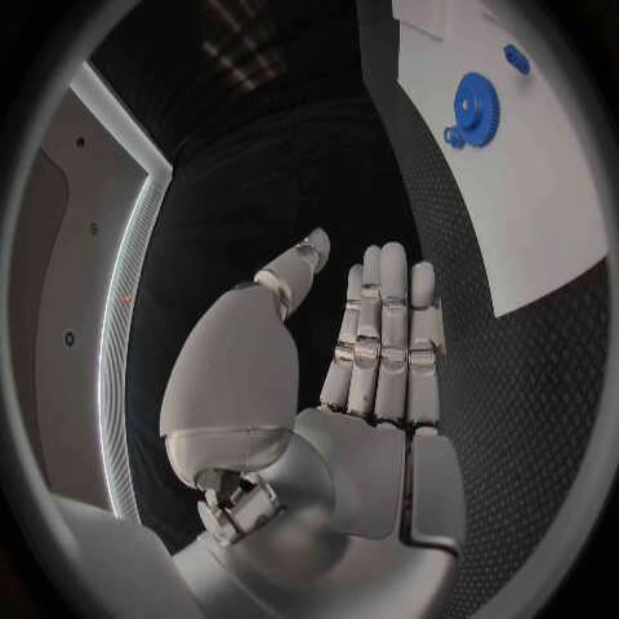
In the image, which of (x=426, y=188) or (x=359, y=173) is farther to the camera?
(x=359, y=173)

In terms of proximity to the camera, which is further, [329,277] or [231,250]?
[231,250]

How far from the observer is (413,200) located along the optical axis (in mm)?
292

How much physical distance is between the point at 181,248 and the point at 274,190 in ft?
1.941

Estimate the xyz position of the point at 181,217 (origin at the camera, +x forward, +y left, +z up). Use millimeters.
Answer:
(868, 816, 466)

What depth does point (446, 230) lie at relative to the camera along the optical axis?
0.203m

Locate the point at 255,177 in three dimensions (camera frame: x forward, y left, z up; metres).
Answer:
(0.782, 0.287, 0.545)

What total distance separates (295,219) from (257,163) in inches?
16.55

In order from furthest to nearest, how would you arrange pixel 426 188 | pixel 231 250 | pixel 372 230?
pixel 231 250 → pixel 372 230 → pixel 426 188

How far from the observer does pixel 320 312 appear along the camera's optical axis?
1.878 ft

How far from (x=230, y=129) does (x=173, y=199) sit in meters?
0.563

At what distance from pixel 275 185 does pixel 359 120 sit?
19.92 inches

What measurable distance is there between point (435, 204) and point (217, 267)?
81.6 centimetres

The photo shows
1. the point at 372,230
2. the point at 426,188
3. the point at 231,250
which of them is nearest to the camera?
the point at 426,188

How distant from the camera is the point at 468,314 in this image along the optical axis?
0.172 m

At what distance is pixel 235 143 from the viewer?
2.890 ft

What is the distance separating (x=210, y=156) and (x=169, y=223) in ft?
1.496

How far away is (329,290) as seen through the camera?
57.6 centimetres

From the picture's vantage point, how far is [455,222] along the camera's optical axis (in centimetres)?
18.0

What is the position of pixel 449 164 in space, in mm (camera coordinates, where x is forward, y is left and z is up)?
(156, -175, 150)

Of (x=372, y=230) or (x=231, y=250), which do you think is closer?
(x=372, y=230)

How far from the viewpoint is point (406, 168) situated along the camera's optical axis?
29.3 cm

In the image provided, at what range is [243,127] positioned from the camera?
901 mm
